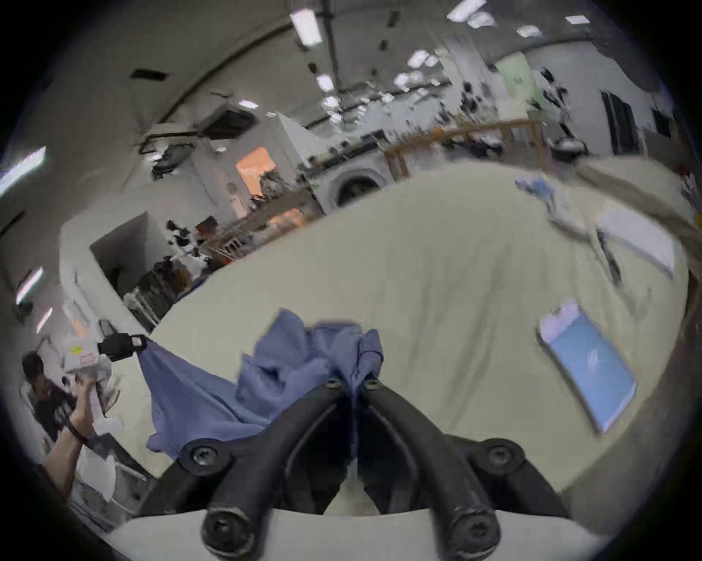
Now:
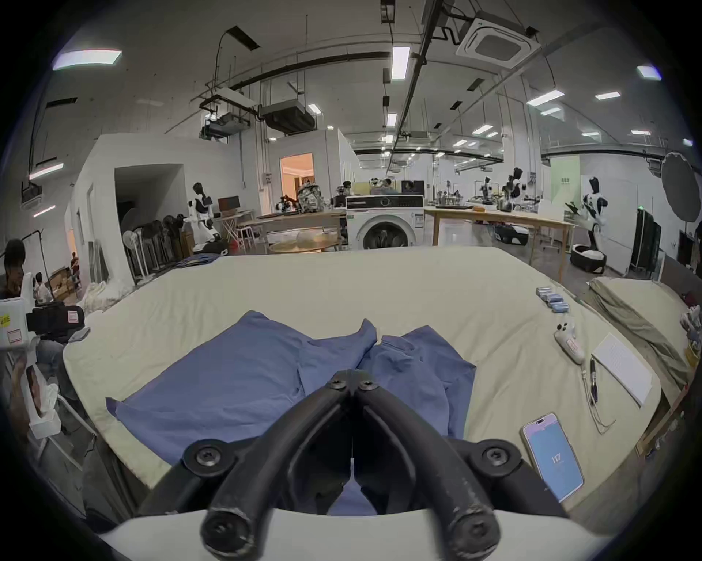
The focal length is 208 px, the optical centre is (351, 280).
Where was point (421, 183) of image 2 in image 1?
[380, 132]
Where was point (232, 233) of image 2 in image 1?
[221, 251]
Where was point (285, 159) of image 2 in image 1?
[240, 162]
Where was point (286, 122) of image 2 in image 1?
[226, 128]
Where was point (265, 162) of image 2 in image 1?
[224, 173]
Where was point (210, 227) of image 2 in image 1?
[198, 255]
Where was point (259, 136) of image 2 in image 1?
[207, 152]
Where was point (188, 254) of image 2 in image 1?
[187, 286]
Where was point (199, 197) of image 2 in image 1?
[176, 233]
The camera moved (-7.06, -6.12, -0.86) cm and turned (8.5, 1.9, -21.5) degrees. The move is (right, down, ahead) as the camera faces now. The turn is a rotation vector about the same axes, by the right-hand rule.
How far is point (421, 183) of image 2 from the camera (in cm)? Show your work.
Match in image 1: (380, 132)
Lens distortion: too large to triangulate
Estimated depth: about 703.6 cm
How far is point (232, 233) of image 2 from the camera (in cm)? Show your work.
Match in image 1: (221, 251)
Lens distortion: too large to triangulate
Estimated depth: about 418.5 cm
